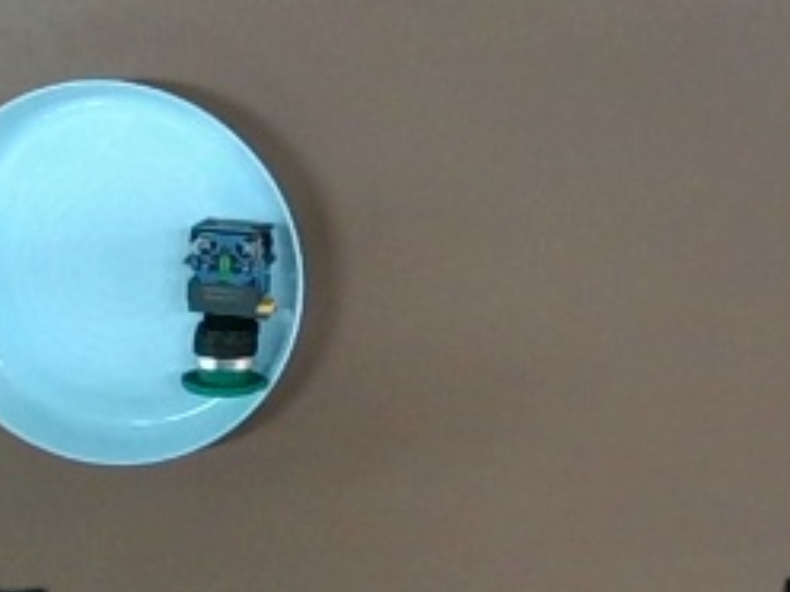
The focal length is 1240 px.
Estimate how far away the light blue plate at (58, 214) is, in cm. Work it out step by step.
True size ≈ 18.4 cm
Opposite edges: (109, 81), (109, 463)
Apparent size = 463 - 81 = 382 px
Depth = focal length × true size / apparent size = 1240 × 18.4 / 382 = 59.7 cm
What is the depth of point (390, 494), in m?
0.603
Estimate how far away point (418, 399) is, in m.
0.595
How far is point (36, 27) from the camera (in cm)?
58.1
